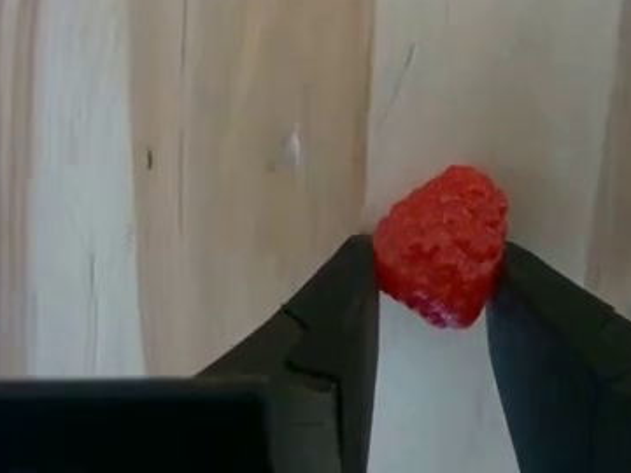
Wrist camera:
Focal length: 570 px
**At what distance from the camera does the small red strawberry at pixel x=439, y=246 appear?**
3.7in

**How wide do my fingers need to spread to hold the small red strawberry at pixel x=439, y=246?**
0.8in

